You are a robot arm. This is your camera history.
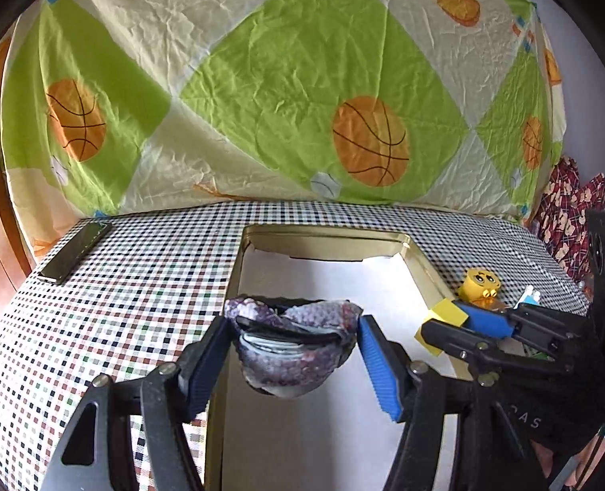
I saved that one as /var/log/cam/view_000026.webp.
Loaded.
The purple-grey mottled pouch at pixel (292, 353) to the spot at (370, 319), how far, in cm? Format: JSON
{"value_cm": 4.0}
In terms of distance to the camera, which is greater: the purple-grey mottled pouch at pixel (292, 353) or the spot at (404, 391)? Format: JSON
{"value": "purple-grey mottled pouch at pixel (292, 353)"}
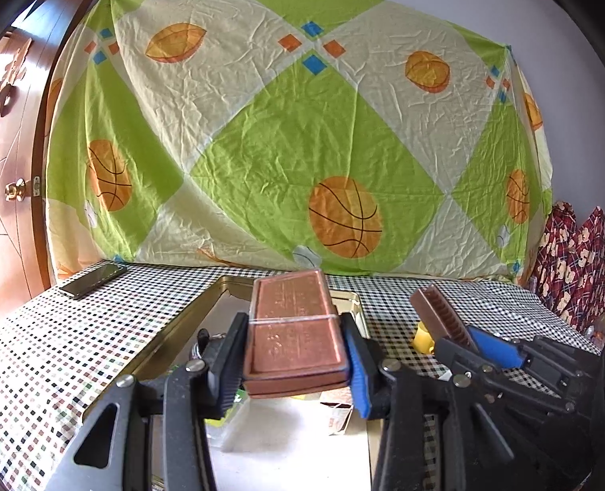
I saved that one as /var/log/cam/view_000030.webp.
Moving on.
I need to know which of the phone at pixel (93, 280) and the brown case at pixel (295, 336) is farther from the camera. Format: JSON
{"value": "phone"}
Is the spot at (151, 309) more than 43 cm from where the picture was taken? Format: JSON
{"value": false}
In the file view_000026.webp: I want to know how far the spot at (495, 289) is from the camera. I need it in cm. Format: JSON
{"value_cm": 24.0}
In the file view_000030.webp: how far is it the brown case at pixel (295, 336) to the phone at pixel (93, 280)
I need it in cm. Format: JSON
{"value_cm": 47.0}
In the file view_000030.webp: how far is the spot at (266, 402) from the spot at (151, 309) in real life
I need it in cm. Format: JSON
{"value_cm": 23.8}
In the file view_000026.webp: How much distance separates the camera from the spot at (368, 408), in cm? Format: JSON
{"value_cm": 14.6}
